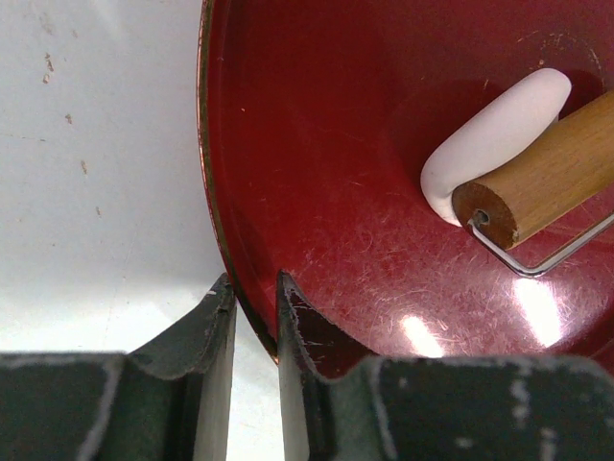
**Splitting the photo into two halves along a vertical line through the gripper, is the wooden roller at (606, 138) missing from the left or right part?
[1] left [2] right**
1

**To get the wooden roller more centred, should the arm rotate the camera a bit right?
[1] no [2] yes**
2

